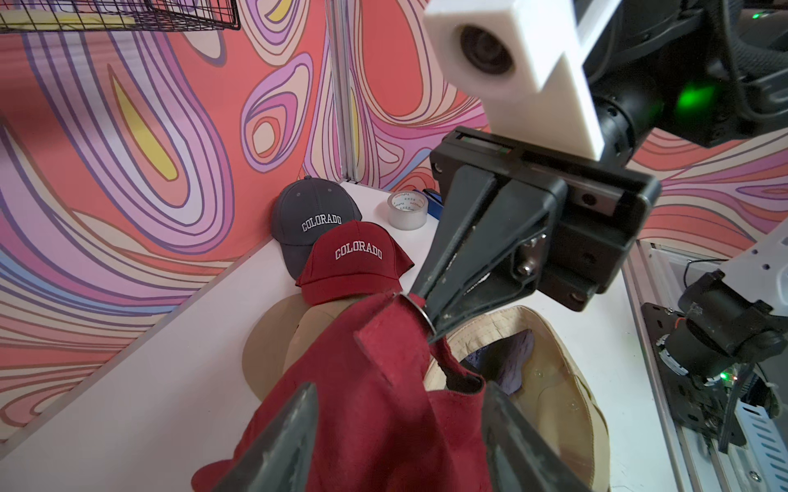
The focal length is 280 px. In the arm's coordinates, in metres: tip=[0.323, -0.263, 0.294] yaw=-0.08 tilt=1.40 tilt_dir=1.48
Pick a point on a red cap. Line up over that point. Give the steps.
Red cap: pixel (357, 262)
Spot straight below the gripper: below the picture
Gap right in the picture ≈ -0.055 m
Gap up in the picture ≈ 0.291 m
Picture right, in the arm's axes = (cos(yaw), sin(yaw)) = (cos(-0.08), sin(-0.08)) = (0.997, -0.080)
Picture up, in the arm's axes = (-sin(yaw), cos(yaw)) = (0.080, 0.997)
Move = gap right * picture right + gap up * picture up = -0.055 * (0.997, -0.080) + 0.291 * (0.080, 0.997) = (-0.032, 0.295) m
New position = tip + move = (0.323, -0.263) + (-0.032, 0.295) = (0.291, 0.032) m
Distance to move = sqrt((-0.032)^2 + 0.295^2) = 0.297 m
Already lined up (within 0.02 m)? 0.297 >= 0.02, so no
